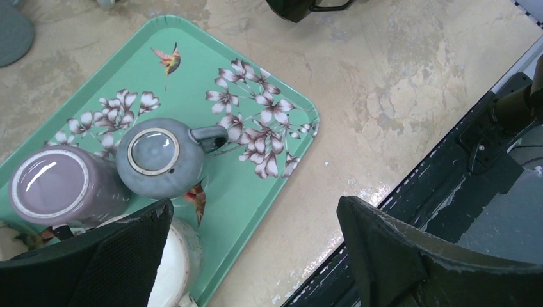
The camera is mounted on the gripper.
**what sideways move puts the gripper in line with the purple mug near (68, 191)? Use centimetres. Reply in plain English.**
Just about 19.9 cm to the left.

**State the distance between the gripper fingertips and the tray near (219, 86). Use centimetres. Reply in plain English.**
That's about 30.8 cm.

**Distance of the purple mug near (68, 191) from the lens? Use centimetres. Reply in plain English.**
The depth is 27.2 cm.

